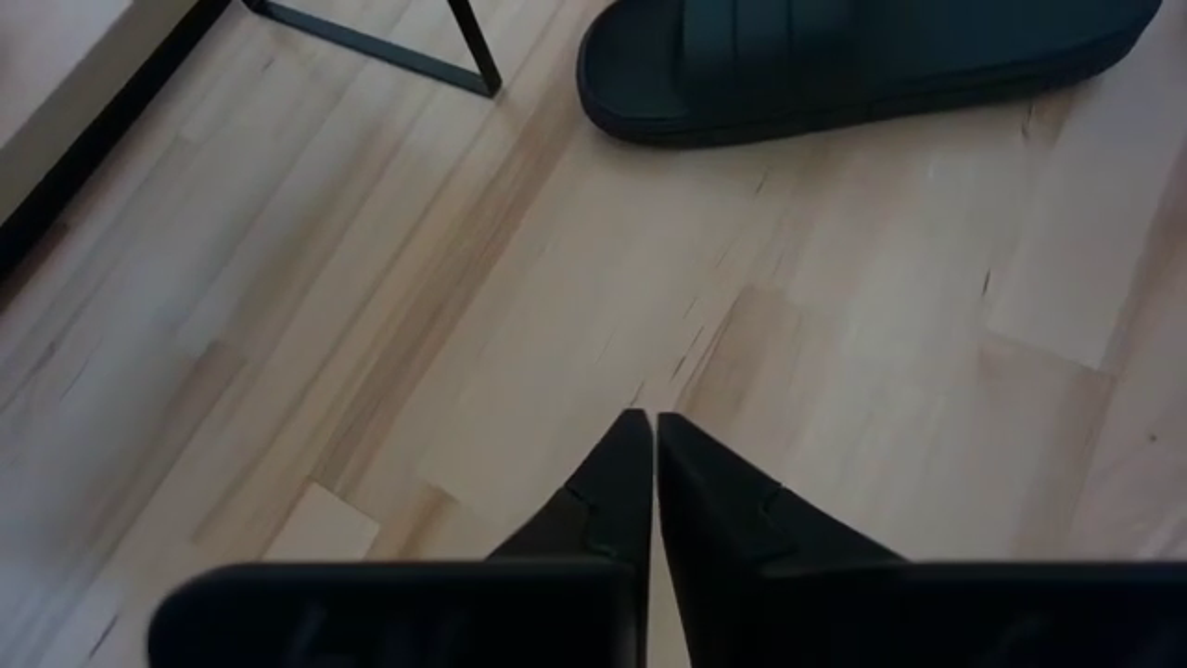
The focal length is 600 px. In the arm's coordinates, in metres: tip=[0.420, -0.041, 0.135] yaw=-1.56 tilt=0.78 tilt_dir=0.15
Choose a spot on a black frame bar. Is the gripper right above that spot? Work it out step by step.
Black frame bar: pixel (479, 82)
Going straight down, the gripper lands at: (675, 532)
Error right in the picture ≈ -0.094 m
Error up in the picture ≈ 0.240 m
Picture right, in the arm's axes = (cos(yaw), sin(yaw)) = (cos(-1.56), sin(-1.56)) = (0.011, -1.000)
Picture up, in the arm's axes = (-sin(yaw), cos(yaw)) = (1.000, 0.011)
Move = error right × picture right + error up × picture up = -0.094 × (0.011, -1.000) + 0.240 × (1.000, 0.011) = (0.239, 0.097) m
Target = tip + move = (0.420, -0.041) + (0.239, 0.097) = (0.659, 0.056) m
Distance to move = √(0.239² + 0.097²) = 0.258 m
Lined up (within 0.02 m)? 0.258 ≥ 0.02, so no
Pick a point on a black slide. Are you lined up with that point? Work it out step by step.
Black slide: pixel (707, 73)
Going straight down, the gripper lands at: (675, 532)
Error right in the picture ≈ 0.026 m
Error up in the picture ≈ 0.182 m
Picture right, in the arm's axes = (cos(yaw), sin(yaw)) = (cos(-1.56), sin(-1.56)) = (0.011, -1.000)
Picture up, in the arm's axes = (-sin(yaw), cos(yaw)) = (1.000, 0.011)
Move = error right × picture right + error up × picture up = 0.026 × (0.011, -1.000) + 0.182 × (1.000, 0.011) = (0.182, -0.024) m
Target = tip + move = (0.420, -0.041) + (0.182, -0.024) = (0.602, -0.065) m
Distance to move = √(0.182² + (-0.024)²) = 0.184 m
Lined up (within 0.02 m)? 0.184 ≥ 0.02, so no
